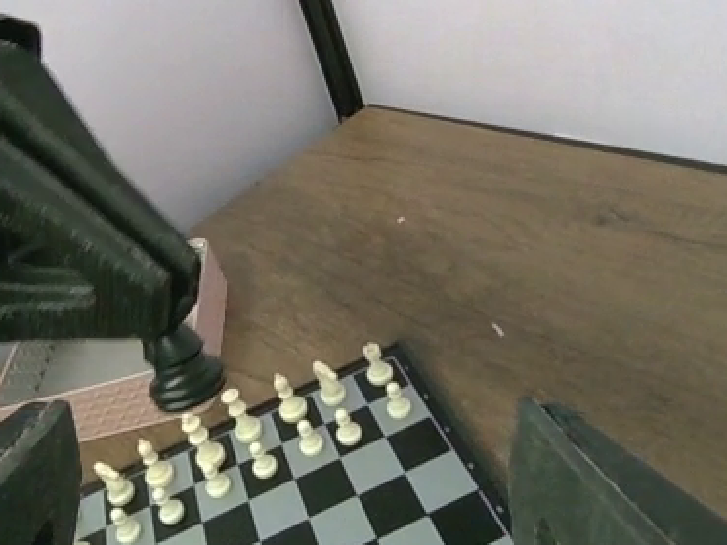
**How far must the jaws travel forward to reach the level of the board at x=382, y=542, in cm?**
Still 22.4 cm.

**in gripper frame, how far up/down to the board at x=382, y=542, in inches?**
Go 11.6 in down.

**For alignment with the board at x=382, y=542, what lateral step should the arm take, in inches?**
Looks like 2.1 in right.

